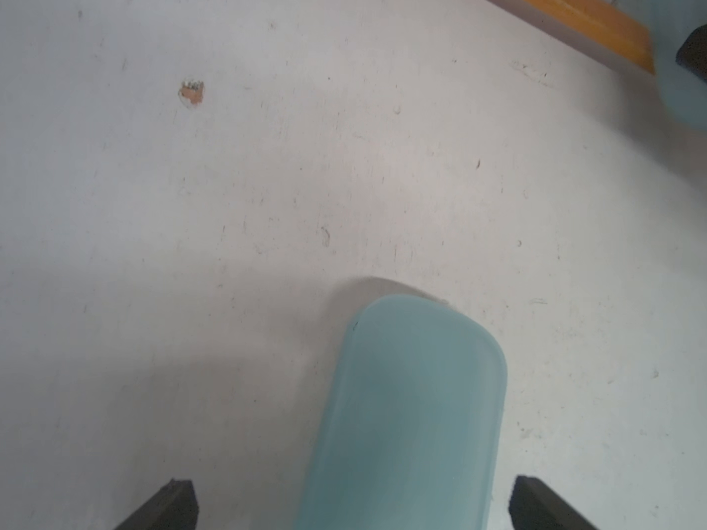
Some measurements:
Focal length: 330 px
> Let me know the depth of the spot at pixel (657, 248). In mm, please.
246 mm or so.
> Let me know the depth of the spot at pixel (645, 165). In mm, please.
262 mm or so.
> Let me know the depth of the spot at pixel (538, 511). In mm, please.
73 mm or so.
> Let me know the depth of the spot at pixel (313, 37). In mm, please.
176 mm or so.
